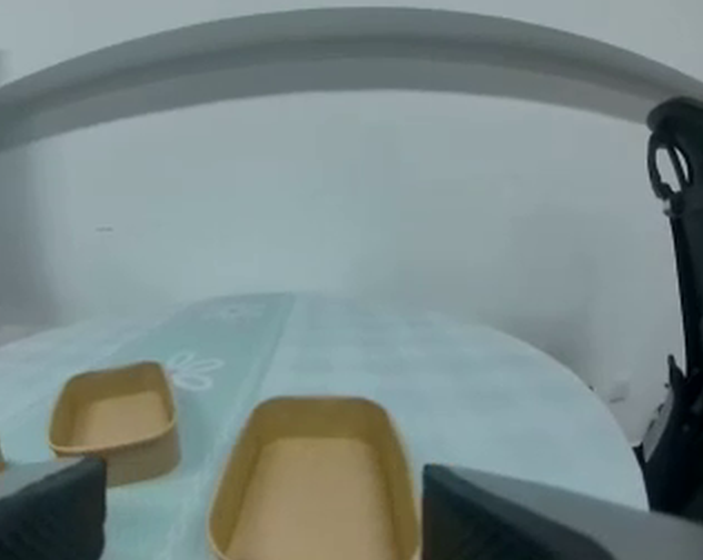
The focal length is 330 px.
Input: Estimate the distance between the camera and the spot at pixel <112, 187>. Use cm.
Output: approximately 84.9 cm
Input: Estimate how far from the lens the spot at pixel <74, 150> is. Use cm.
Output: approximately 80.7 cm
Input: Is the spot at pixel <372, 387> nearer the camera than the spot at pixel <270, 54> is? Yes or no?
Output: yes
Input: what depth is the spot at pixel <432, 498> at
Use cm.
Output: approximately 7.6 cm
